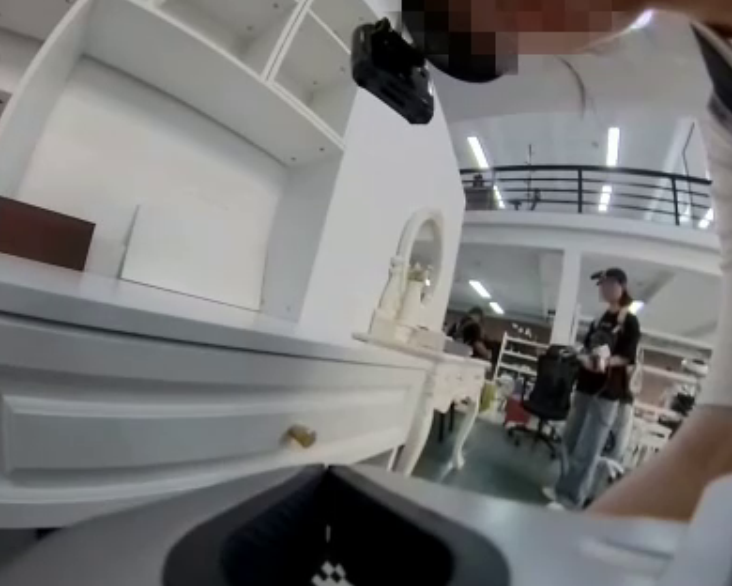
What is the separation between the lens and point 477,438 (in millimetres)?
2618

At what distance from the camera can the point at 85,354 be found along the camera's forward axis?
106mm

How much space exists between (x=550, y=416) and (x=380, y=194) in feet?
10.016

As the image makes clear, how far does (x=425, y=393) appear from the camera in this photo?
1029 millimetres

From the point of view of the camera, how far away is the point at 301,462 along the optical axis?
0.260m

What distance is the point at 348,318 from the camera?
1.234 m

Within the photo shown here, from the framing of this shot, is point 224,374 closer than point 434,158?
Yes

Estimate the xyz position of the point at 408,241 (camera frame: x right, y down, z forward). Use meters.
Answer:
(0.229, -0.279, 1.533)

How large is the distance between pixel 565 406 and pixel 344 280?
3.125 meters

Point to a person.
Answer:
[597, 382]

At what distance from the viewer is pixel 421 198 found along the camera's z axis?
1.685 meters

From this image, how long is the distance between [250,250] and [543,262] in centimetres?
492.6

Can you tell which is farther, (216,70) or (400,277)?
(400,277)

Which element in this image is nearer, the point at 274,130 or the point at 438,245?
the point at 274,130

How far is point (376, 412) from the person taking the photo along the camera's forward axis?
372 millimetres

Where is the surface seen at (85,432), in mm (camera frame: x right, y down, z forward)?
(-163, 80, 103)

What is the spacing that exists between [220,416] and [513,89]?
20.606 feet

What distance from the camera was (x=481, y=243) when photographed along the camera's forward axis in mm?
4179
